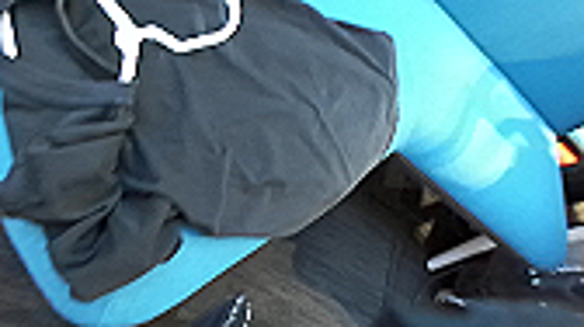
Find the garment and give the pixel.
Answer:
(227, 130)

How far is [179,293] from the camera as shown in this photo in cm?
38.7

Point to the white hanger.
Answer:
(165, 33)

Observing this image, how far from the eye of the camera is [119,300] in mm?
344
